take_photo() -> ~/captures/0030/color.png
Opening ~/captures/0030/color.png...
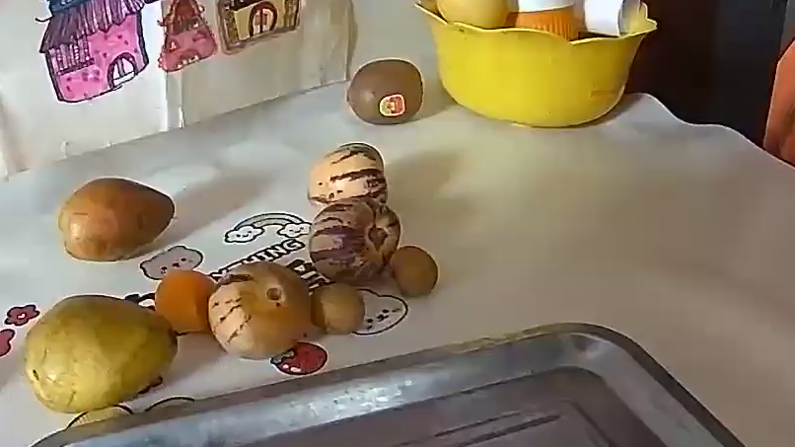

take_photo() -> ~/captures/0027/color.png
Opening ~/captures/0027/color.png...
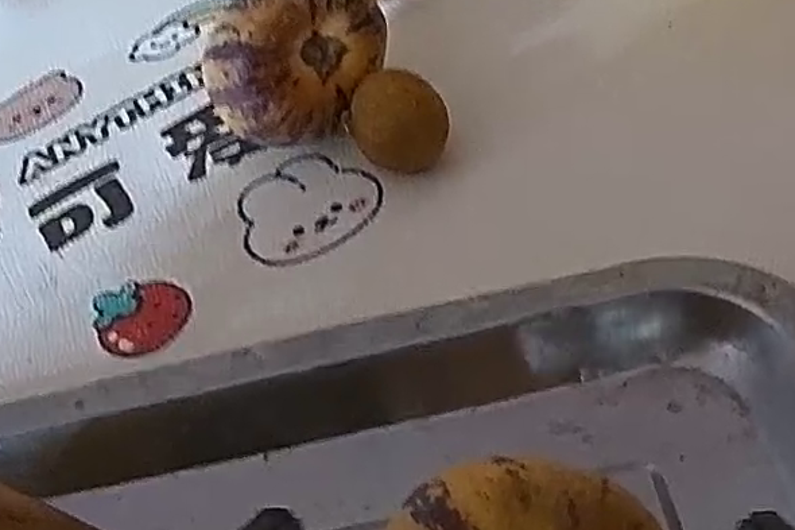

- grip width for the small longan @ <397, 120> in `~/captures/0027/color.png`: 1.1in
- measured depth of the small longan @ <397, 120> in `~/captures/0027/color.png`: 10.3in
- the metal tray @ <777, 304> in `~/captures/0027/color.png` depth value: 8.3in
